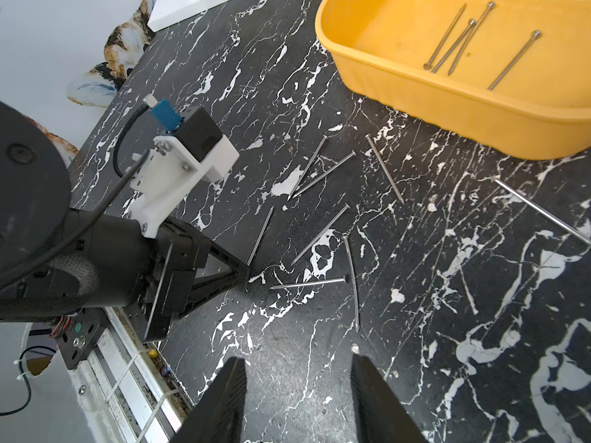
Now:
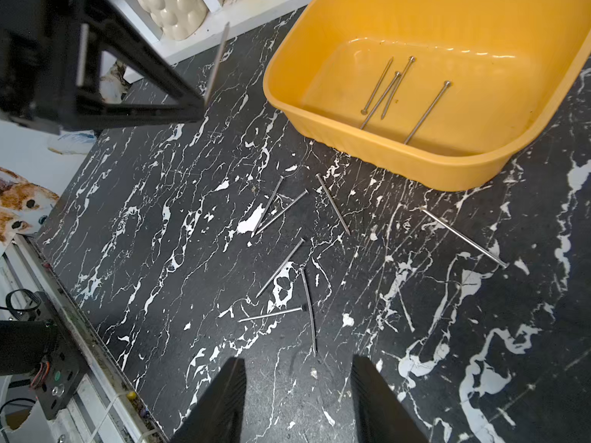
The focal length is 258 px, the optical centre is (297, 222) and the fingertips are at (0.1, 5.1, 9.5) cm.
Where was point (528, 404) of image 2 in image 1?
out of view
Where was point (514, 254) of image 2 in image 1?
out of view
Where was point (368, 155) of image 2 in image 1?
[431, 112]
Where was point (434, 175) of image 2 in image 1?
[514, 134]
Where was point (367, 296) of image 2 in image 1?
[421, 271]
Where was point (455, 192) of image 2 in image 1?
[538, 161]
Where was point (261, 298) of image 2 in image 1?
[297, 266]
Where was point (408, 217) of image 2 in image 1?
[476, 187]
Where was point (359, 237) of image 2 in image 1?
[415, 207]
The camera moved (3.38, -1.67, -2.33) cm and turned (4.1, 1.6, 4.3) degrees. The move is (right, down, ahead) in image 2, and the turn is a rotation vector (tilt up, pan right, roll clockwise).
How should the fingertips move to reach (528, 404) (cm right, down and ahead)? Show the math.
Match in image 1: out of view, so can't triangulate
Depth ≈ 16.4 cm
Right of the camera ≈ 14.8 cm
Down from the camera ≈ 10.8 cm
From the fingertips = (right, down, depth) - fingertips = (14.8, 10.8, 16.4) - (0.1, 5.1, 9.5) = (14.7, 5.7, 6.9) cm
Between the fingers? no
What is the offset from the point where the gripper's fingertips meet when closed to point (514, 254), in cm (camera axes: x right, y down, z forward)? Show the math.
Match in image 1: out of view, so can't triangulate
Depth ≈ 19.2 cm
Right of the camera ≈ 16.2 cm
Down from the camera ≈ 2.2 cm
From the fingertips = (right, down, depth) - fingertips = (16.2, 2.2, 19.2) - (0.1, 5.1, 9.5) = (16.1, -2.9, 9.7) cm
Between the fingers? no
